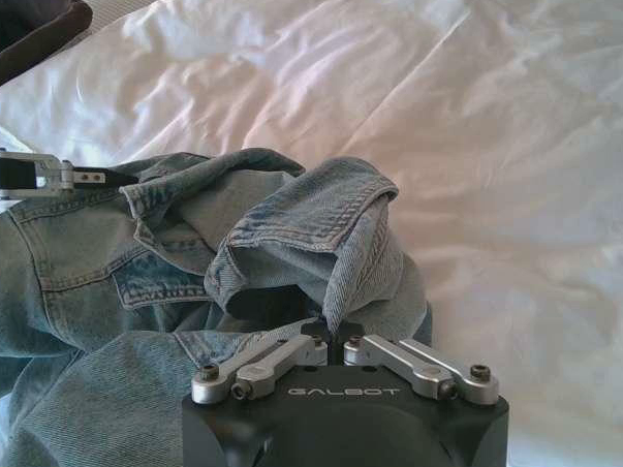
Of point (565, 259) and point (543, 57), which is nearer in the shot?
point (565, 259)

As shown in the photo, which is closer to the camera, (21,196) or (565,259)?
(21,196)

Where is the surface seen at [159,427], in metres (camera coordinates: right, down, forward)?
(-0.092, 0.118, 0.242)

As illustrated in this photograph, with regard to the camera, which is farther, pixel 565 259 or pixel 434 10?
pixel 434 10

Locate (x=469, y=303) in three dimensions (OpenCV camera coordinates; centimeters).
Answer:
(16.5, 7.3, 42.0)

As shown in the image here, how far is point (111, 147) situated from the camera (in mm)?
525

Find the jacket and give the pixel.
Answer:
[315, 225]

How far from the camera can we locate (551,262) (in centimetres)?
44.8

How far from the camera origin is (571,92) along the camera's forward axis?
1.892ft

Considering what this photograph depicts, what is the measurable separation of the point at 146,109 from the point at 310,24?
0.30m

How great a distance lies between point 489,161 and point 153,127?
17.45 inches

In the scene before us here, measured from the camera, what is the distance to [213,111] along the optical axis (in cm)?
56.3

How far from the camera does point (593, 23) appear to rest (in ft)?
2.19

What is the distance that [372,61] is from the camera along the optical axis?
0.60 m

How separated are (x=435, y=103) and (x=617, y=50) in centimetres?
33.2

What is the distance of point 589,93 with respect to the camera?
1.893 ft

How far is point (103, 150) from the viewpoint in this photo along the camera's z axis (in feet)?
1.71

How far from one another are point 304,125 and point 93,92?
296 mm
